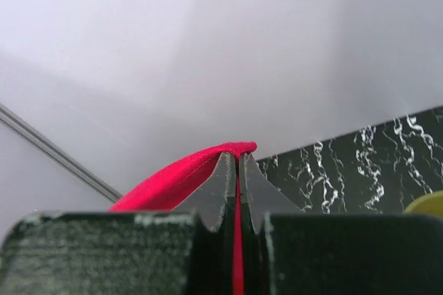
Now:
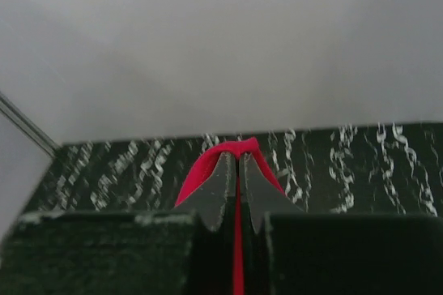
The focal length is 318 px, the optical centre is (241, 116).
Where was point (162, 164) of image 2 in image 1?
hidden
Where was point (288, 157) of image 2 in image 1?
[320, 165]
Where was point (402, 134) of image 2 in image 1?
[416, 123]
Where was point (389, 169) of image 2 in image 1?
[410, 156]
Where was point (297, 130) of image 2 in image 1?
[323, 141]
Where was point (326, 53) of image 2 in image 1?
[327, 72]
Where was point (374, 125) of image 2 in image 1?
[390, 121]
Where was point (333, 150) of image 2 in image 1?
[358, 151]
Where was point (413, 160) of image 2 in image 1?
[430, 144]
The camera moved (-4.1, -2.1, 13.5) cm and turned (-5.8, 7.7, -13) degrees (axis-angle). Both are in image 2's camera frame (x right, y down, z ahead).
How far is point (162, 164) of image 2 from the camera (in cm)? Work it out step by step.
In image 1: hidden, so can't triangulate
Depth by eye ~ 85.2 cm
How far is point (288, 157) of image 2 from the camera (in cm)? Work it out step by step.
In image 1: (320, 165)
Lens distortion: small
Corrected for the turn = (320, 165) rotated by (5.8, -7.7, 13) degrees = (267, 143)
Shift in x = 267 - 288 = -21 px
Pixels from centre = 267 - 241 = 26 px
Depth = (focal length * move right - pixels from centre * move ahead) / shift = (318 * (-4.1) - 26 * 13.5) / (-21) = (-1303.8 - 351) / (-21) = -1654.8 / (-21) = 78.8 cm
